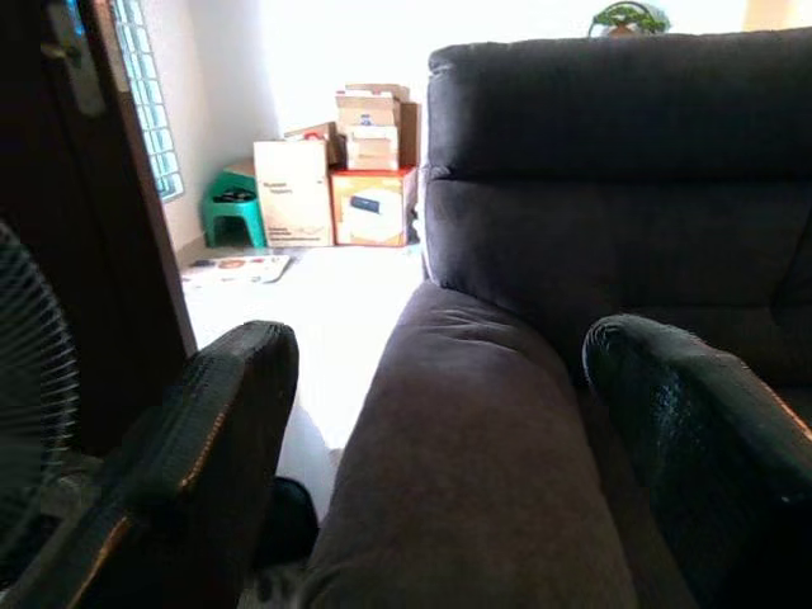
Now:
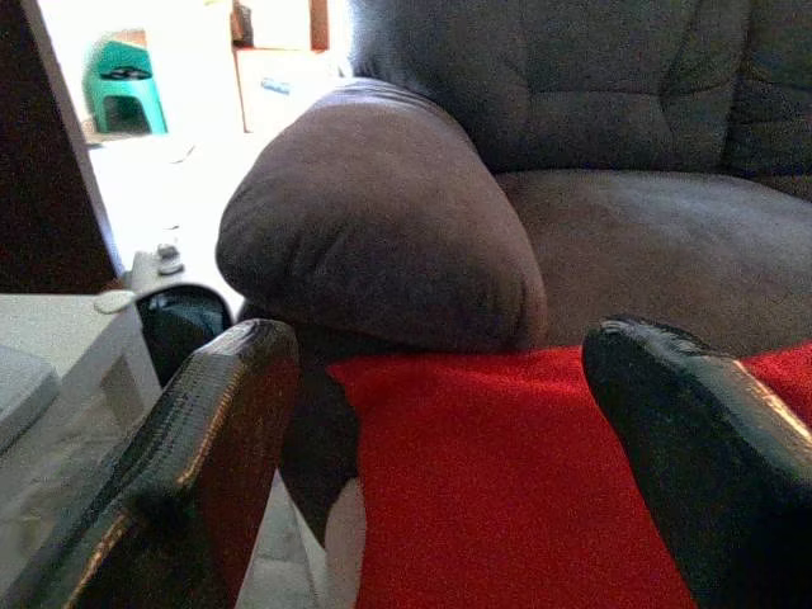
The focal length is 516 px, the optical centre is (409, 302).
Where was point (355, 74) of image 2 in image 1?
[442, 286]
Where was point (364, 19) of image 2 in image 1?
[451, 242]
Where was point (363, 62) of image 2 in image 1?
[449, 278]
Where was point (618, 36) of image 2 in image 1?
[719, 252]
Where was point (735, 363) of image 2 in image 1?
on the gripper
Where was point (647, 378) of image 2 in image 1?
on the gripper
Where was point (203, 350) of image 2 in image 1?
on the gripper
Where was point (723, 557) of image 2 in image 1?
on the gripper
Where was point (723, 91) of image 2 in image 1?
out of view
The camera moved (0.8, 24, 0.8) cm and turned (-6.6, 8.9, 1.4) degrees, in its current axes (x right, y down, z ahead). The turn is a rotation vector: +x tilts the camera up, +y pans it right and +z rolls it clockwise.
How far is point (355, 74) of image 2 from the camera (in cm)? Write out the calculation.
Match in image 1: (442, 286)
Lens distortion: small
Without the rotation = (442, 286) rotated by (6.6, -8.9, -1.4) degrees = (360, 226)
Shift in y = 226 - 74 = 152 px
Pixels from centre = 226 - 302 = -76 px
Depth = (focal length * move down - pixels from centre * move ahead) / shift = (516 * 24 - (-76) * 0.8) / 152 = (12384 - (-60.8)) / 152 = 12444.8 / 152 = 81.9 cm
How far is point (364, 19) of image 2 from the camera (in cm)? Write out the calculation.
Match in image 1: (451, 242)
Lens distortion: small
Without the rotation = (451, 242) rotated by (6.6, -8.9, -1.4) degrees = (368, 181)
Shift in y = 181 - 19 = 162 px
Pixels from centre = 181 - 302 = -121 px
Depth = (focal length * move down - pixels from centre * move ahead) / shift = (516 * 24 - (-121) * 0.8) / 162 = (12384 - (-96.8)) / 162 = 12480.8 / 162 = 77.0 cm
